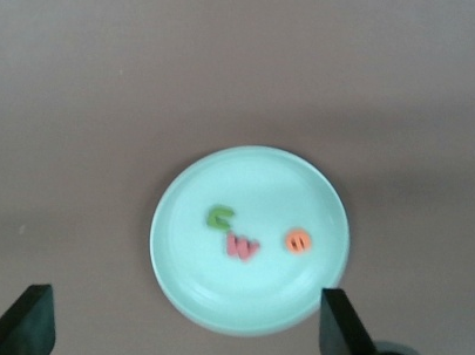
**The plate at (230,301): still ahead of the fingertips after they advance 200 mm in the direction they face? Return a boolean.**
true

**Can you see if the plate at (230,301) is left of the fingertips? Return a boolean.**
false

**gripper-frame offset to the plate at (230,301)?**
right: 24 mm; down: 155 mm; forward: 300 mm

